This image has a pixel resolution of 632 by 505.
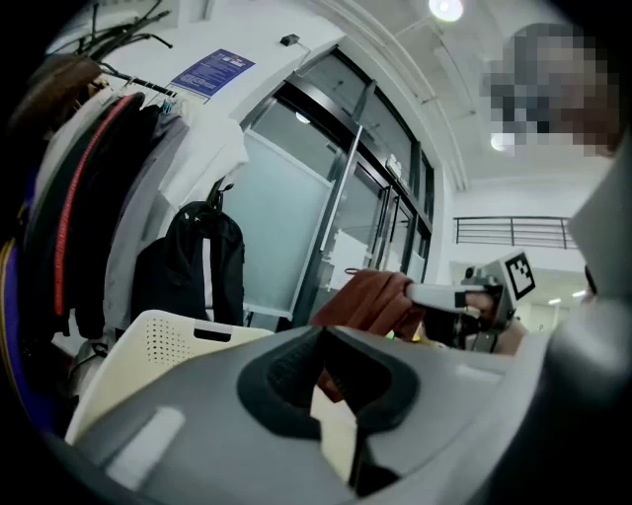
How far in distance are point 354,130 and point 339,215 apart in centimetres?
101.1

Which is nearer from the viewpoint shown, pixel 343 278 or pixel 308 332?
pixel 308 332

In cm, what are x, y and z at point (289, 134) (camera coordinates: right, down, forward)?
(-27.2, -105.8, 112.3)

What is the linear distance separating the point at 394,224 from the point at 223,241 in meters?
1.928

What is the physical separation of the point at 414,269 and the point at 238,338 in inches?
116.05

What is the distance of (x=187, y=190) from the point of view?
0.361m

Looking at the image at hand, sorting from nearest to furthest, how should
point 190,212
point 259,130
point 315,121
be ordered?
1. point 190,212
2. point 259,130
3. point 315,121

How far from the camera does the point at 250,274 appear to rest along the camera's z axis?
1004 millimetres

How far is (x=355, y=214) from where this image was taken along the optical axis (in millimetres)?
1520

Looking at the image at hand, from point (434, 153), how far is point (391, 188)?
2.625 metres

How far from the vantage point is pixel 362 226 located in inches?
62.65

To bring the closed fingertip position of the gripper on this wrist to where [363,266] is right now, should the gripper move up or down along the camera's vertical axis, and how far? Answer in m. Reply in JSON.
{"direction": "down", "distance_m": 0.114}

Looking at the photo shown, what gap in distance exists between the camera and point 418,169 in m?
2.493

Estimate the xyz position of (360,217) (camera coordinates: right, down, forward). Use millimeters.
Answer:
(444, -376, 1567)

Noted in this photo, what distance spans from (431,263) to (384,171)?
7.116ft

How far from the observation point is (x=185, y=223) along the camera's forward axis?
0.300m

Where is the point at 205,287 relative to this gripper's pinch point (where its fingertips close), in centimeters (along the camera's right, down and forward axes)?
(-34.6, 5.2, 26.3)

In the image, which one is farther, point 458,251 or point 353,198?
point 458,251

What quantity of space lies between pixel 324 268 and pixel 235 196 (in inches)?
35.59

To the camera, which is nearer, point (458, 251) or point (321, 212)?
point (321, 212)

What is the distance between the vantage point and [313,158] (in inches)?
50.28

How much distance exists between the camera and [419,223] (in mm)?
2550

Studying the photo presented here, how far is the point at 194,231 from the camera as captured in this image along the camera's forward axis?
1.126ft

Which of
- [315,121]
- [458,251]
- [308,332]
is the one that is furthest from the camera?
[458,251]

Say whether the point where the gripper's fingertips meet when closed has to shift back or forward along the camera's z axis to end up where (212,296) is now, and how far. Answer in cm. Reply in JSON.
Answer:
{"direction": "forward", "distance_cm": 27.4}

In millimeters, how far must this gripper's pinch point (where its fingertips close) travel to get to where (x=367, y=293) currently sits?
106

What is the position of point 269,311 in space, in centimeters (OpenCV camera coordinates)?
(-39.8, 46.4, 108.5)
